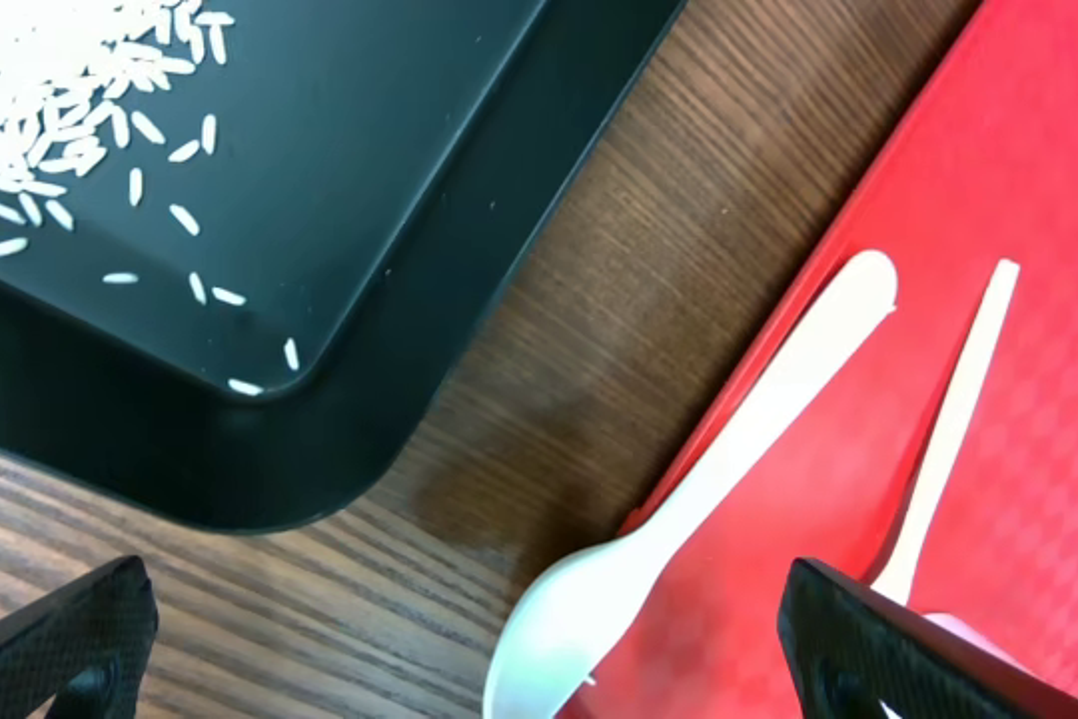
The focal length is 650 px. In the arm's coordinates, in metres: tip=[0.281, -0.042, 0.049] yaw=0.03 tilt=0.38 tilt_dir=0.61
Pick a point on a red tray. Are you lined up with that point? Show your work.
Red tray: pixel (983, 190)
Spot straight below the gripper: (385, 440)
Gap right in the image ~ 0.177 m
Gap up in the image ~ 0.060 m
Image right, in the arm's axes = (cos(yaw), sin(yaw)) = (cos(0.03), sin(0.03)) = (1.000, 0.030)
Image up, in the arm's axes = (-sin(yaw), cos(yaw)) = (-0.030, 1.000)
Move = gap right * image right + gap up * image up = 0.177 * (1.000, 0.030) + 0.060 * (-0.030, 1.000) = (0.175, 0.065) m
Goal = tip + move = (0.281, -0.042) + (0.175, 0.065) = (0.456, 0.023) m
Distance to move = sqrt(0.175**2 + 0.065**2) = 0.187 m
Lined up (within 0.02 m)? 0.187 >= 0.02, so no
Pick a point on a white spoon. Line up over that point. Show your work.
White spoon: pixel (575, 612)
Spot straight below the gripper: (385, 440)
Gap right in the image ~ 0.038 m
Gap up in the image ~ -0.036 m
Image right, in the arm's axes = (cos(yaw), sin(yaw)) = (cos(0.03), sin(0.03)) = (1.000, 0.030)
Image up, in the arm's axes = (-sin(yaw), cos(yaw)) = (-0.030, 1.000)
Move = gap right * image right + gap up * image up = 0.038 * (1.000, 0.030) + (-0.036) * (-0.030, 1.000) = (0.039, -0.035) m
Goal = tip + move = (0.281, -0.042) + (0.039, -0.035) = (0.320, -0.077) m
Distance to move = sqrt(0.039**2 + (-0.035)**2) = 0.052 m
Lined up to begin with (within 0.02 m)? 0.052 >= 0.02, so no
